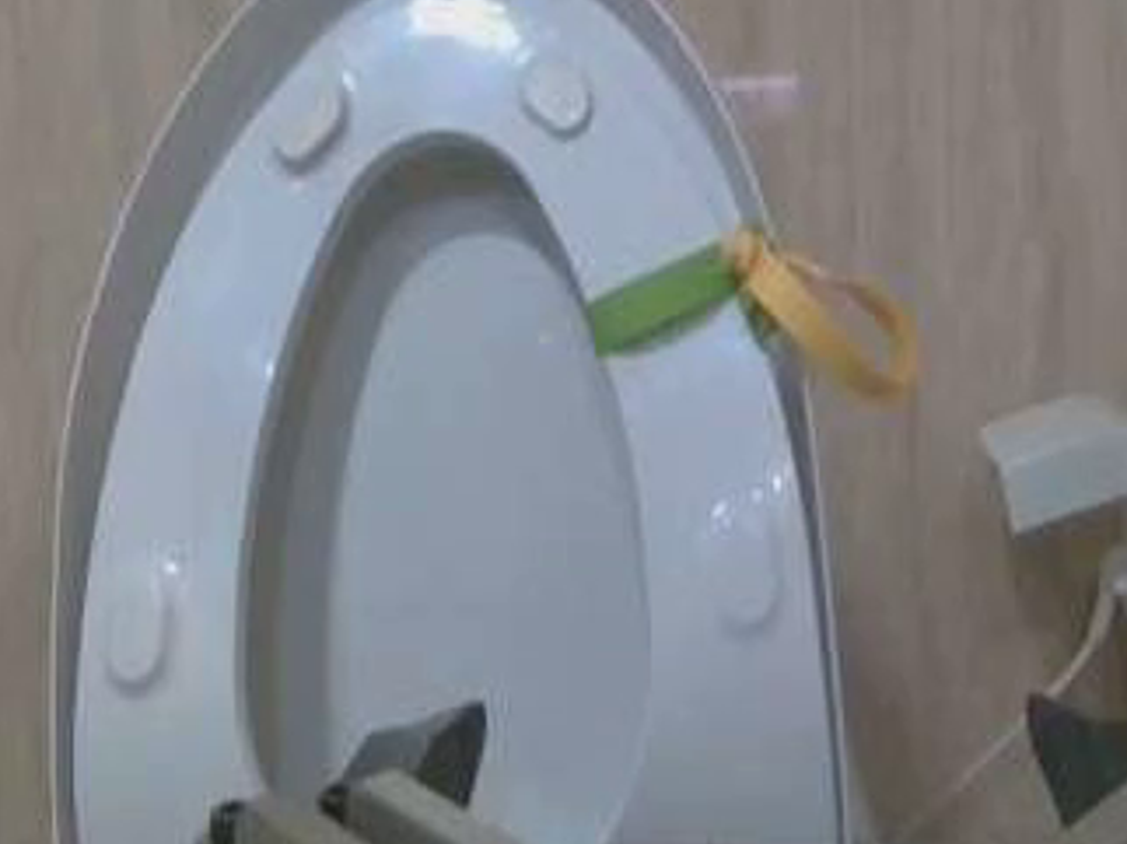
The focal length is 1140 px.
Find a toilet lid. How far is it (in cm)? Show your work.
Pixel: (369, 495)
Edges: (60, 525), (809, 453)
Apparent size = sqrt((809 - 60)**2 + (525 - 453)**2) = 752 px
True size ~ 37.1 cm
Distance from the camera = focal length * true size / apparent size = 1140 * 37.1 / 752 = 56.2 cm
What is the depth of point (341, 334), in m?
0.61
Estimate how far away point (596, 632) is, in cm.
61.9
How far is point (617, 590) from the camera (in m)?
0.62
